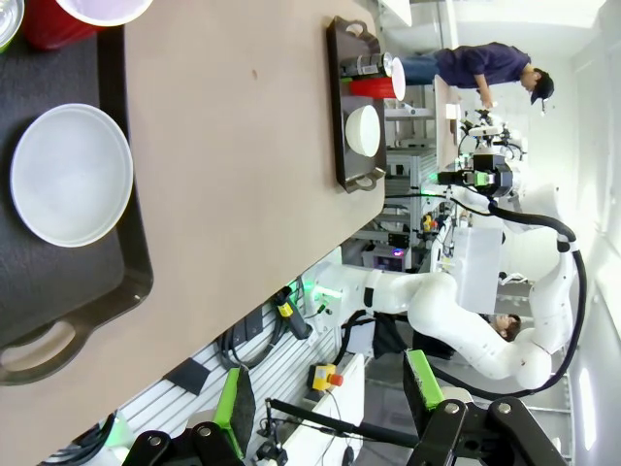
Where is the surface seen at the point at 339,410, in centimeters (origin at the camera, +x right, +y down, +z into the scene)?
(10.7, 63.5, 119.3)

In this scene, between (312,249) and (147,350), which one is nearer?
(147,350)

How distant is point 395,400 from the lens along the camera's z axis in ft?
11.565

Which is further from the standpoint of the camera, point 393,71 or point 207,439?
point 393,71

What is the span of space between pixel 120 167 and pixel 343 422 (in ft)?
2.044

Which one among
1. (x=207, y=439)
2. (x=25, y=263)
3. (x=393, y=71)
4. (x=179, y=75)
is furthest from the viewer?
(x=393, y=71)

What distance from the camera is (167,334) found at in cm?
39.3

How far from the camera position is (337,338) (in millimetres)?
1248

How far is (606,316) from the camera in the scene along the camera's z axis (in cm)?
266.3

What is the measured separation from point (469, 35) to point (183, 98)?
13.154 ft

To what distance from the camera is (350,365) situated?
128.9 cm

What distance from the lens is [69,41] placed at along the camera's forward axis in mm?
207

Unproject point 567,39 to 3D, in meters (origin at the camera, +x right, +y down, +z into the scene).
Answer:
(2.847, -2.204, 2.676)

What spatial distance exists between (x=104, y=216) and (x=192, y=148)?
0.154 m

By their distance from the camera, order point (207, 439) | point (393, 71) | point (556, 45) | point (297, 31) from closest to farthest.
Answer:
point (207, 439) < point (297, 31) < point (393, 71) < point (556, 45)

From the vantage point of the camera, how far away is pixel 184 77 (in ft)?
1.204

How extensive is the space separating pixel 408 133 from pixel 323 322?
9.657ft

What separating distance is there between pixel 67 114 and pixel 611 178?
419.1 centimetres

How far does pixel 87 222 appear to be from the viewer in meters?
0.273

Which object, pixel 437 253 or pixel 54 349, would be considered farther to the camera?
pixel 437 253

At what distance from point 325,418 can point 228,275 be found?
0.395 metres

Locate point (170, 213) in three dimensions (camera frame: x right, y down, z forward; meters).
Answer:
(-0.161, -0.029, 0.382)

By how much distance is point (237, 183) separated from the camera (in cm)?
47.9
